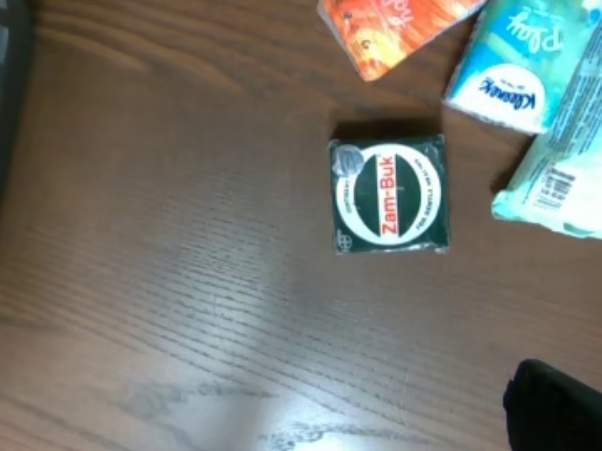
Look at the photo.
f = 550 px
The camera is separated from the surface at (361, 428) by 35.7 cm.
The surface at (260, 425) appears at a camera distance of 36.1 cm.
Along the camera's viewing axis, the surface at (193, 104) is 32.3 cm out.
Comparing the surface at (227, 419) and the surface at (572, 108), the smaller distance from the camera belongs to the surface at (572, 108).
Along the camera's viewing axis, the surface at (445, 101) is 31.3 cm out.
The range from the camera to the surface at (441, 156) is 29.8 cm.
